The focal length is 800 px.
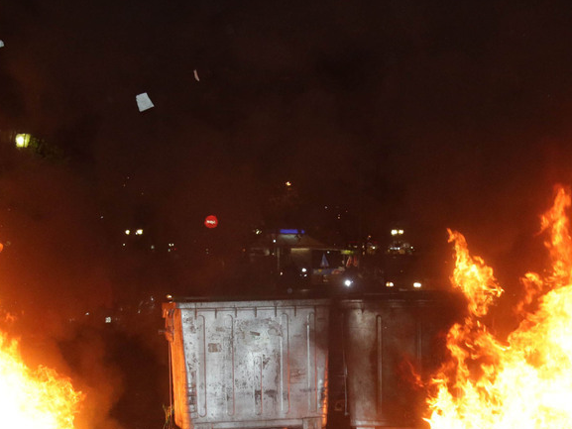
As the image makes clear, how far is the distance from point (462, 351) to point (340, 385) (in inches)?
48.6

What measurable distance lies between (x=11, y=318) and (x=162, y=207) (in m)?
3.97

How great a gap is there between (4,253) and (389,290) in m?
12.5

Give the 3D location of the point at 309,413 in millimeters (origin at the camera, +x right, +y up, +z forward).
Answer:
(215, -1807, 7169)

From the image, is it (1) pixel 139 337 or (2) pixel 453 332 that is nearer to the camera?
(2) pixel 453 332

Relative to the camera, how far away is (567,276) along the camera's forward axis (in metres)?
7.39

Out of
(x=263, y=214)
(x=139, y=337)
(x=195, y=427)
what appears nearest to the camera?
(x=195, y=427)

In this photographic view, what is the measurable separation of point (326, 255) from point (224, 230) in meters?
6.13

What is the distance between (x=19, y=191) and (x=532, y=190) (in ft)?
36.9

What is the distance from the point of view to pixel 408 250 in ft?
90.3

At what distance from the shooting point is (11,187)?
17797 mm

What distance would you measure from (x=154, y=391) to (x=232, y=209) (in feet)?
15.5

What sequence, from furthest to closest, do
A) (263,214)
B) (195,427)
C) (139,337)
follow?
(139,337) > (263,214) > (195,427)

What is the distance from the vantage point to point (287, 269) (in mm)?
24988

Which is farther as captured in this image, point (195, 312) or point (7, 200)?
point (7, 200)

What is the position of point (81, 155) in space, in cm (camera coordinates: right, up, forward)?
(-446, 129, 1761)

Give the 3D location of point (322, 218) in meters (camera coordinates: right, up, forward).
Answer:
(0.84, -0.10, 18.56)

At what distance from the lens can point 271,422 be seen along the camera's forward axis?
713 centimetres

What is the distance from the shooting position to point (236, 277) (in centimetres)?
2014

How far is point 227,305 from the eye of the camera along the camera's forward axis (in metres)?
7.23

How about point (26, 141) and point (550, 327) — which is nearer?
point (550, 327)

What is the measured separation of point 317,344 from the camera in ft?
24.0

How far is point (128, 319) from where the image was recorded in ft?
75.0
